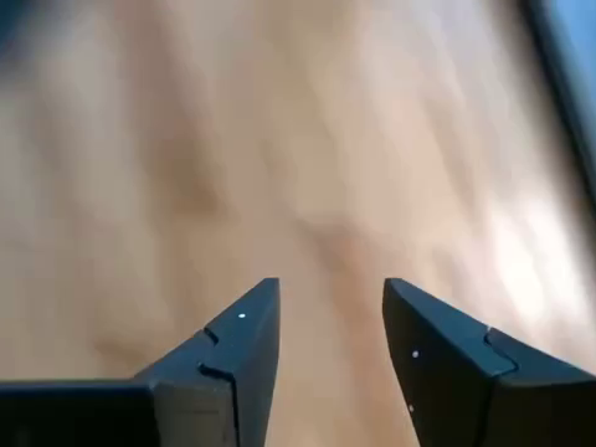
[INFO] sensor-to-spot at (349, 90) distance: 0.275 metres
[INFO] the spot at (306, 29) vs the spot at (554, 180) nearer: The spot at (306, 29)
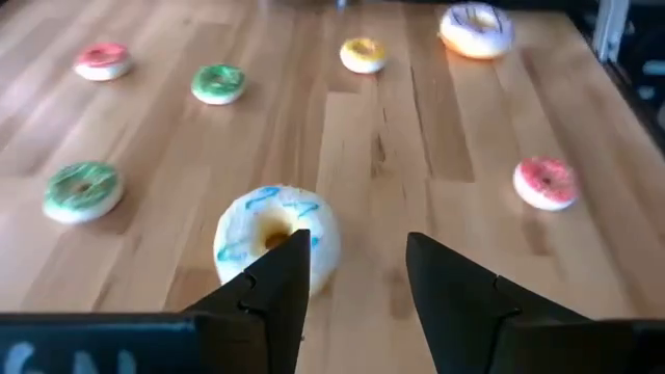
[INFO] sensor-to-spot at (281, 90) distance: 0.348 metres
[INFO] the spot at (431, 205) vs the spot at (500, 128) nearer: The spot at (431, 205)
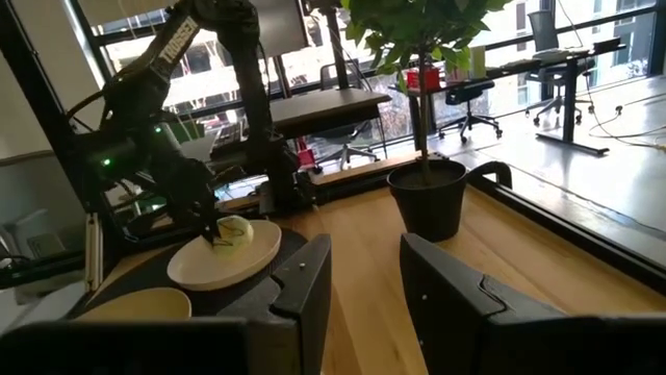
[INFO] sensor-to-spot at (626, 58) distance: 3.906 metres
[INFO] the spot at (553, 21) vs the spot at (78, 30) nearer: The spot at (78, 30)
